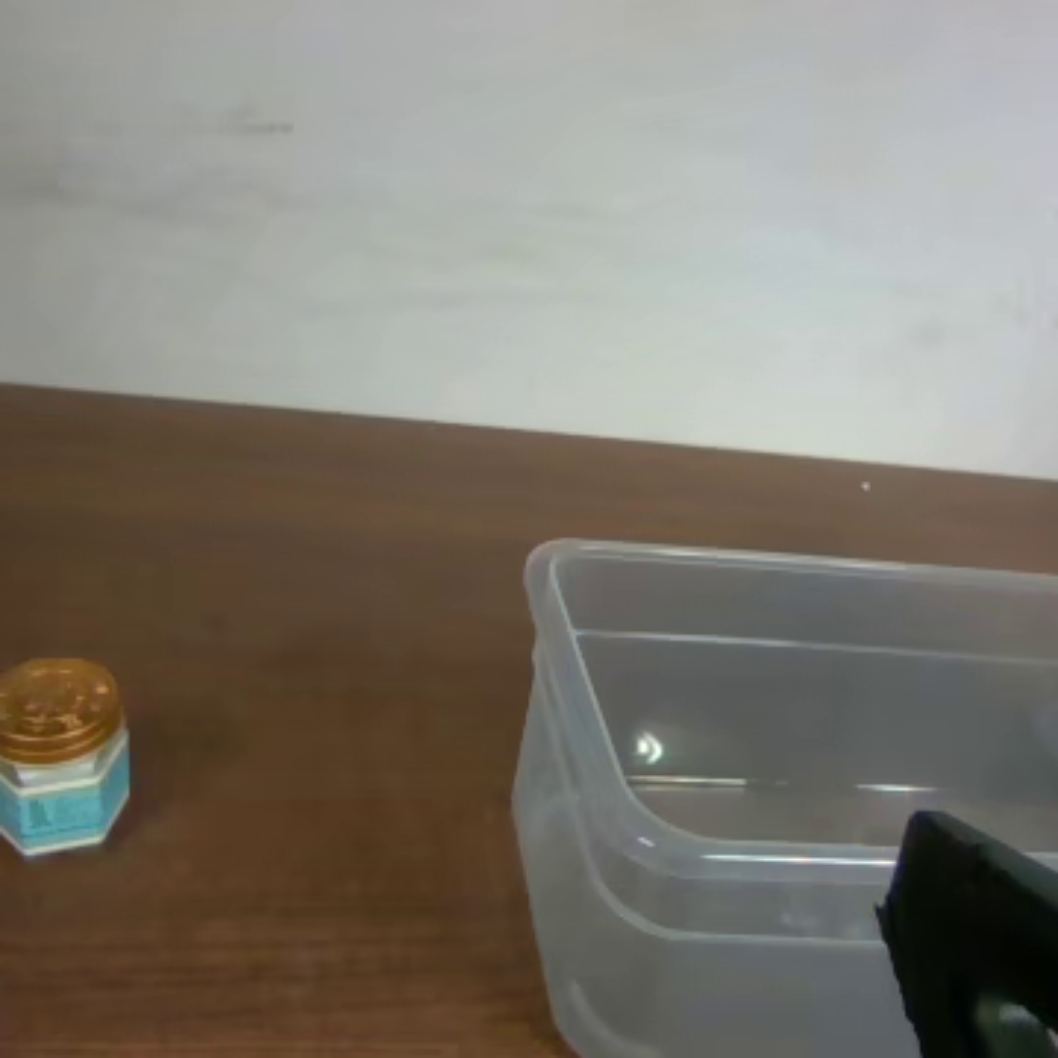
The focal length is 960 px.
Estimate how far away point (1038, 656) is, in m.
0.349
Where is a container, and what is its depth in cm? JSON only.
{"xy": [783, 700], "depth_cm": 35.0}
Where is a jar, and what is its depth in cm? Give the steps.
Pixel: (54, 724)
Endpoints: (52, 659), (52, 850)
Apparent size = 850 - 659 = 191 px
True size: about 5.8 cm
Distance from the camera = focal length * true size / apparent size = 960 * 5.8 / 191 = 29.2 cm
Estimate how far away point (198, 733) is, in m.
0.353
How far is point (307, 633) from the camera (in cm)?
41.7
